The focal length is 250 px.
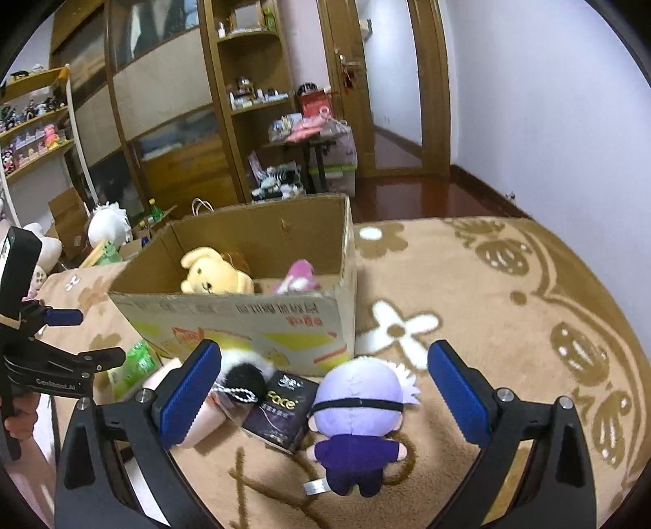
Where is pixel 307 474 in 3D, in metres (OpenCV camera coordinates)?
(-0.013, 0.155, 0.144)

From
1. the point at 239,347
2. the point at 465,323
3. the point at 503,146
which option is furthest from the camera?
the point at 503,146

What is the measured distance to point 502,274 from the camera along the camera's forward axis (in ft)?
0.870

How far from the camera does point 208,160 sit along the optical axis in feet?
3.999

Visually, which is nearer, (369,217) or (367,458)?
(367,458)

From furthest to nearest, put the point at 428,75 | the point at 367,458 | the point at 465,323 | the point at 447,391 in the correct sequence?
the point at 428,75
the point at 465,323
the point at 367,458
the point at 447,391

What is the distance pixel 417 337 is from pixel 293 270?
14.2cm

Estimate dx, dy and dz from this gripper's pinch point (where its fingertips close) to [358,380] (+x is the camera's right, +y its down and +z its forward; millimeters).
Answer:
(21, 38, 28)

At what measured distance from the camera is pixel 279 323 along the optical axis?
16.7cm

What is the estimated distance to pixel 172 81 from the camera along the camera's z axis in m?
0.844

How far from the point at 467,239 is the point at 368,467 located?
1.100ft

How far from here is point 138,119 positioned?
3.048ft

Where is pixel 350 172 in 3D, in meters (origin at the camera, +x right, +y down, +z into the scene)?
(0.159, -0.597, 1.449)

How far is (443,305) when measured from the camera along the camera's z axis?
0.248 m

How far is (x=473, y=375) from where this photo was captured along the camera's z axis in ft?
0.242

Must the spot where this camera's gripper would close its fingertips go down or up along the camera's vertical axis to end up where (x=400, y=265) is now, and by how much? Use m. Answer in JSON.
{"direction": "up", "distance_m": 0.043}

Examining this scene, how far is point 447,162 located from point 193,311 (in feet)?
7.023

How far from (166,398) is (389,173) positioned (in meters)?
2.048

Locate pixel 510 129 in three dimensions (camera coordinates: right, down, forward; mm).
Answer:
(1062, -805, 971)

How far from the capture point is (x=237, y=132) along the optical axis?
43.70 inches

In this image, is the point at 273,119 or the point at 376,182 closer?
the point at 273,119

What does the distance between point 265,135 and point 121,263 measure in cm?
114.4

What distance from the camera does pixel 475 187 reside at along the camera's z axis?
1.523 metres

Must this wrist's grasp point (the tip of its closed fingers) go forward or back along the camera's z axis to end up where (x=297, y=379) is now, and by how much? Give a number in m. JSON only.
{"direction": "forward", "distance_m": 0.067}

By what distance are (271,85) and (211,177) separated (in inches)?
25.30

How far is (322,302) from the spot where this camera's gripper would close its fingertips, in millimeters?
27
